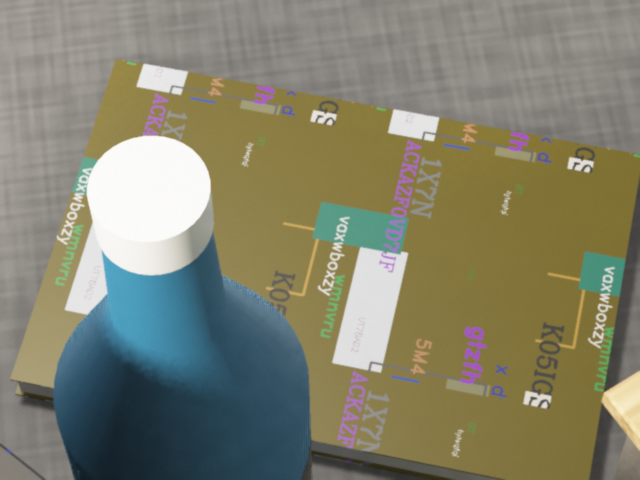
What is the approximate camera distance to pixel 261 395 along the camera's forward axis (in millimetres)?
548

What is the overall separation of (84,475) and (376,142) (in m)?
0.287

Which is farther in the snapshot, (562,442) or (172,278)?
(562,442)

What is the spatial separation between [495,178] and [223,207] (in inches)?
4.49

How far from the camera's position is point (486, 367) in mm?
765

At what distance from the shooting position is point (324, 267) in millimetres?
788

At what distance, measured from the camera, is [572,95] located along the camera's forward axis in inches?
33.28

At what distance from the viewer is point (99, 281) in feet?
2.577

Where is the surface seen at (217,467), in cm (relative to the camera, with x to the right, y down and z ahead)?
(-2.9, 6.5, 54.9)

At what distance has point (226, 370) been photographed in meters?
0.533

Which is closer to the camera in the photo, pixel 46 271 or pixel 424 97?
pixel 46 271

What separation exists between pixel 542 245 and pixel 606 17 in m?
0.131

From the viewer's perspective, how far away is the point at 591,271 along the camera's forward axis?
2.579 feet

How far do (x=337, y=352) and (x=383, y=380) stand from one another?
0.072ft

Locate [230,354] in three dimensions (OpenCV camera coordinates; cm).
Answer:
(-2.5, 3.1, 53.2)

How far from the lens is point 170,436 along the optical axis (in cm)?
53.9

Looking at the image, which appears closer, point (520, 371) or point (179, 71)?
point (520, 371)

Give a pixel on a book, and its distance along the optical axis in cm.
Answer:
(387, 268), 78.7 cm
